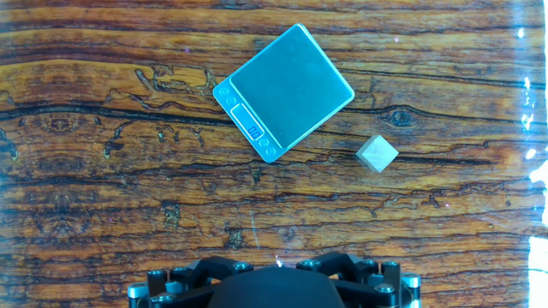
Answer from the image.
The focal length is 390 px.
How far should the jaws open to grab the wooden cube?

3.4 centimeters

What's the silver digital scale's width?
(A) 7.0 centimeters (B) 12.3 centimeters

(B) 12.3 centimeters

